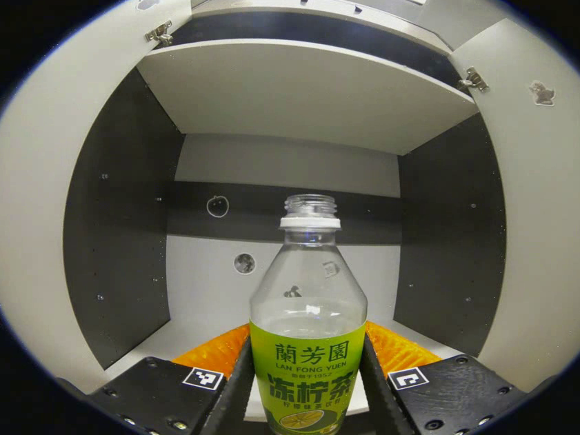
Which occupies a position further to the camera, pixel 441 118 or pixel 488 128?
pixel 441 118

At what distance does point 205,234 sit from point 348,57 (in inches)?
14.75

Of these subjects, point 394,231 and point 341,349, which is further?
point 394,231

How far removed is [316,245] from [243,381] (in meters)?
0.090

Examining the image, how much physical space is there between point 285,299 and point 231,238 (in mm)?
305

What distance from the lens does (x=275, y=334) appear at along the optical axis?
8.8 centimetres

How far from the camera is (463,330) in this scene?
0.680 ft

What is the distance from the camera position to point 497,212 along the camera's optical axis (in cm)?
18.7

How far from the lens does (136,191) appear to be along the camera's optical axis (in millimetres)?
249

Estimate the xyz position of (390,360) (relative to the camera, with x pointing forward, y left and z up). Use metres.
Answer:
(0.080, -0.047, -0.080)

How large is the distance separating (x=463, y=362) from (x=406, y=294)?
384mm

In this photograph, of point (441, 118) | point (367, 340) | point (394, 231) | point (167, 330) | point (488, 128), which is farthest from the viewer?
point (394, 231)

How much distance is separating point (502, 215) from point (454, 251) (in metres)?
0.112

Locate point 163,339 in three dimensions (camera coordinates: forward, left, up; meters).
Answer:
(0.275, 0.222, -0.227)

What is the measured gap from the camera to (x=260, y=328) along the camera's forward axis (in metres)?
0.095

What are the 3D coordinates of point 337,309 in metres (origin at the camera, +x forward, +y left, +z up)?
(0.093, -0.021, -0.048)

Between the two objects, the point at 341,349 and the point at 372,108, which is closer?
the point at 341,349

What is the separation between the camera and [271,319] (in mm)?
93

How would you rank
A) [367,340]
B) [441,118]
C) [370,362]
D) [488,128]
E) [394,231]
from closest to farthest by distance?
[370,362], [367,340], [488,128], [441,118], [394,231]

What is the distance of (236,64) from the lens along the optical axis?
0.200 m

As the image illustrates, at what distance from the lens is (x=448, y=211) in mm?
290

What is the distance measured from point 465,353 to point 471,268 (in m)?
0.150

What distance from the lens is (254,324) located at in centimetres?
10.0
